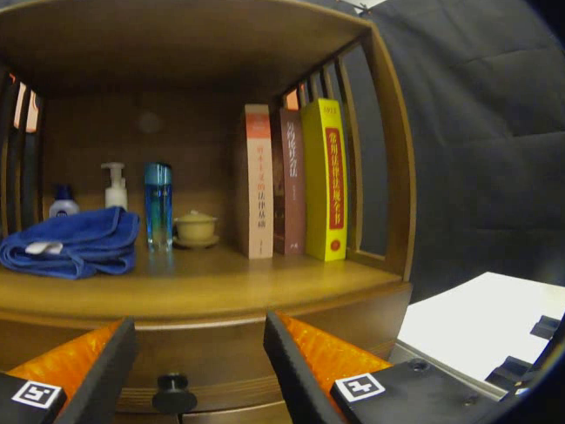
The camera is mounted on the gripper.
[request] Could you work out the distance between the surface at (393, 278) and the surface at (10, 317) in millimeters? Return JSON.
[reply] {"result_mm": 452}
[request] Depth to the surface at (59, 371), please. (in millimeters) Return JSON.
[reply] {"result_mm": 66}
[request] What's the distance to the surface at (284, 267) from the camera position in millimeters? Return JSON.
[reply] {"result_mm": 424}
[request] depth of the surface at (124, 279)
(in millimeters) Return JSON.
[reply] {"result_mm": 321}
[request] Looking at this photo, what's the depth of the surface at (178, 145) in millimeters? Return JSON.
[reply] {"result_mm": 598}
[request] is the surface at (10, 317) further away than 90mm from cam
Return JSON.
[reply] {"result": true}
[request] How far does the surface at (284, 267) sit from the surface at (124, 279) in millimeters? Return JSON.
[reply] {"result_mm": 231}
[request] Okay, the surface at (356, 383) versus the surface at (393, 278): which one's closer to the camera? Return JSON.
[reply] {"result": "surface at (356, 383)"}
